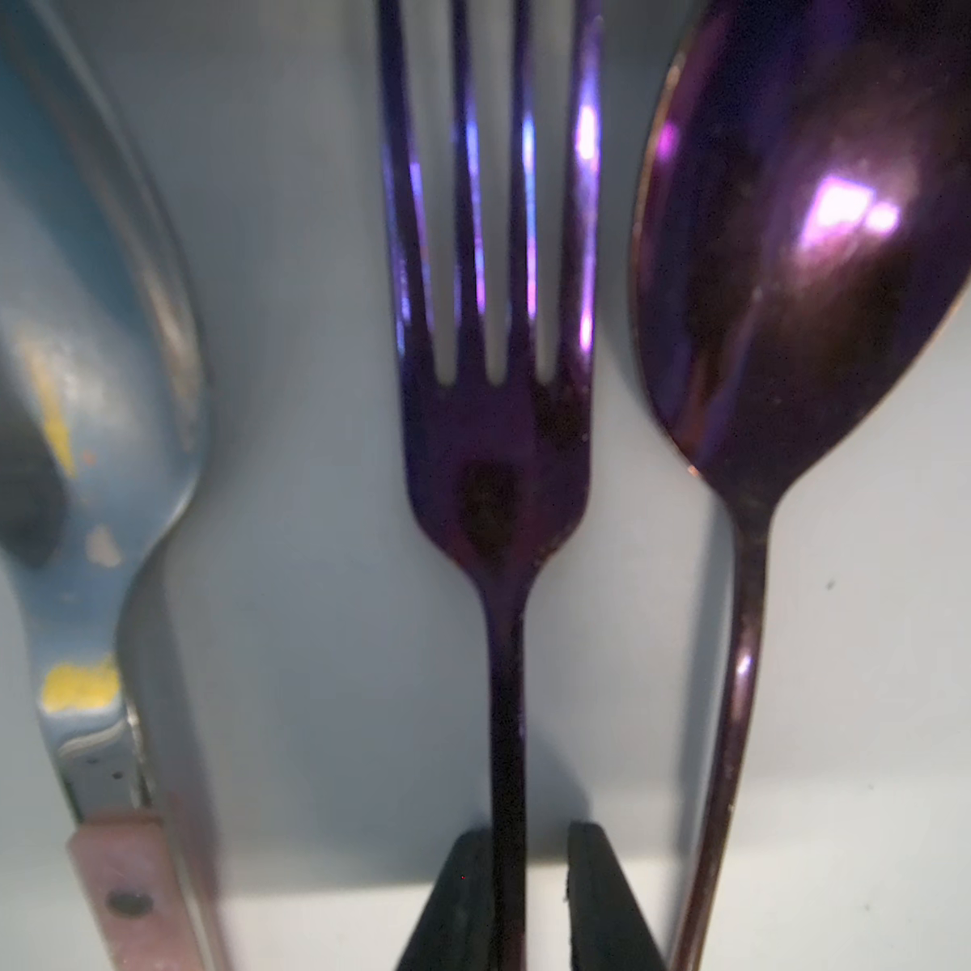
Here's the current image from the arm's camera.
Should a planner that only sees the right half of the picture be able to grasp the silver spoon @ (43, 419)? -> No.
Which way should I push the silver spoon @ (43, 419) to get it farther from the purple fork @ (492, 436): left or right, from the camera's view? -> Left.
